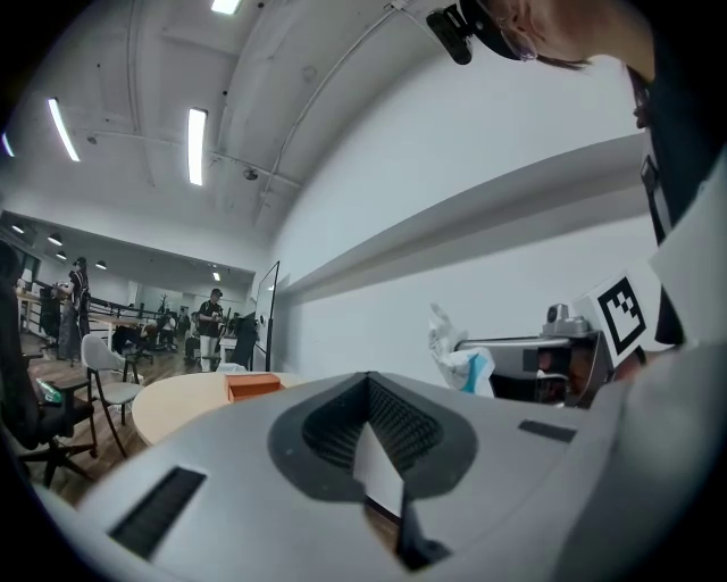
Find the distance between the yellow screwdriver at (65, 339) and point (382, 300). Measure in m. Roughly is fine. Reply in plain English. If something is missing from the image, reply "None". None
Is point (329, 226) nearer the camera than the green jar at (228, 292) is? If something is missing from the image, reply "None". None
